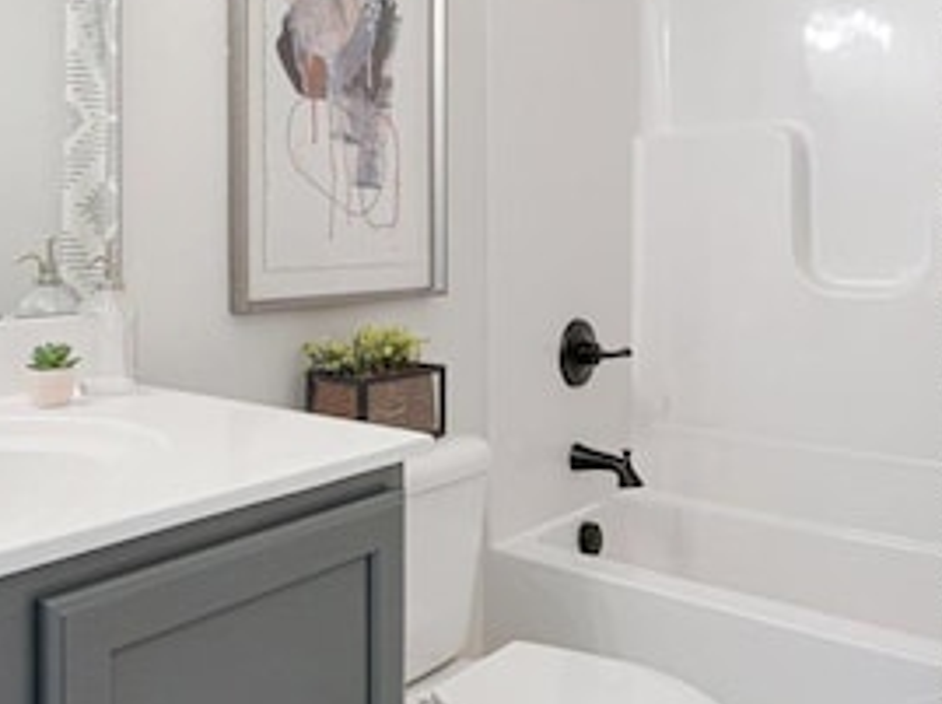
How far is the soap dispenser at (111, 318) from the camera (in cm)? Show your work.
Opposite edges: (105, 258), (108, 394)
Real size ≈ 18.5 cm
Apparent size = √((108 − 105)² + (394 − 258)²) = 136 px
Focal length ≈ 1000 px
Depth = focal length × real size ÷ apparent size = 1000 × 18.5 ÷ 136 = 136.0 cm
